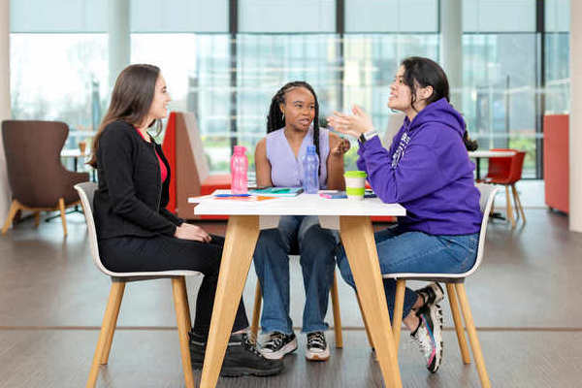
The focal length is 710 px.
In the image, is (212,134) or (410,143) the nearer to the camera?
(410,143)

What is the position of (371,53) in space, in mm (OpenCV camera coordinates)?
(1193, -2064, 10492)

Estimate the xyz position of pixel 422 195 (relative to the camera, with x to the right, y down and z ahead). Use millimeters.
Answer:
(477, 5, 2586)

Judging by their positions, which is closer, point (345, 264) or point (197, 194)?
point (345, 264)

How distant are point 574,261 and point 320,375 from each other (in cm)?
310

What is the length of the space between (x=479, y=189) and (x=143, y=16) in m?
8.55

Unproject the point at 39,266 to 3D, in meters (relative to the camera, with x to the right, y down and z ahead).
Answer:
(-1.79, 0.51, 5.07)

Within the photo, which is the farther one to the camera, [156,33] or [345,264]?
[156,33]

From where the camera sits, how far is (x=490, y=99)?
10.3 meters

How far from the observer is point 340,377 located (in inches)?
108

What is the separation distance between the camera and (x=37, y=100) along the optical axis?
10.3m

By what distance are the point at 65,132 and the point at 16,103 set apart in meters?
4.19

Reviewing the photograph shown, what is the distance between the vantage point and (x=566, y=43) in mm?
10219

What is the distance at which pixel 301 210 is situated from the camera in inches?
90.6

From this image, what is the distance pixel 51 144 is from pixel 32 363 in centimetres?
392

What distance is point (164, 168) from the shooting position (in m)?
2.87

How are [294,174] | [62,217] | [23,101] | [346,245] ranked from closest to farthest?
[346,245] < [294,174] < [62,217] < [23,101]

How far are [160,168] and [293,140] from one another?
0.91m

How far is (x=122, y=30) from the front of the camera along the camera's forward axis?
34.0ft

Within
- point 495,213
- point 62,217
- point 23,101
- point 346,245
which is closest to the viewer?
point 346,245

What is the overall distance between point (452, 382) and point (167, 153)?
4920 mm

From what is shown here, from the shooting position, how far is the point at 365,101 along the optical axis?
34.3 feet

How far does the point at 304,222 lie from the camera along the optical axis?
10.4 feet
